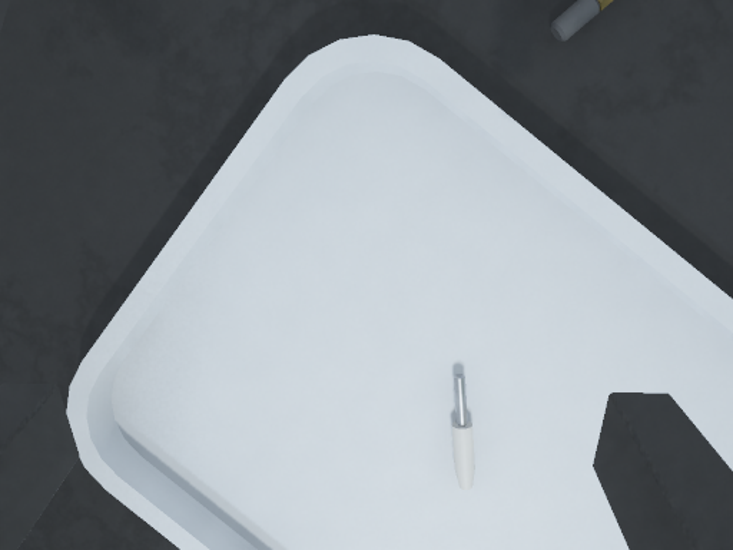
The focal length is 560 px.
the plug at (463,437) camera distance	19.3 centimeters
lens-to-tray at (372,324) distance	19.8 centimeters
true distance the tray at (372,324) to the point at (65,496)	14.5 centimeters
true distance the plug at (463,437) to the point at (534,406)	2.8 centimeters
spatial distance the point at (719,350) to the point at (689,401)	2.0 centimeters
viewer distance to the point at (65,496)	22.6 centimeters
